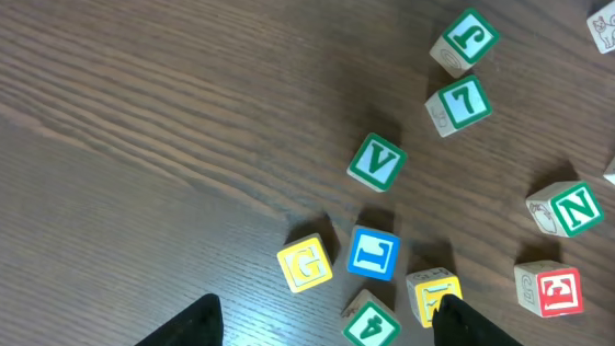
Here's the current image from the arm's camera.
(1) From the wrist camera's view, toward which side should the blue block near (373, 254) be moved to get in line with the gripper?
Solution: left
(2) Does the hand show up to the right of the yellow block near (303, 258) in the frame?
Solution: yes
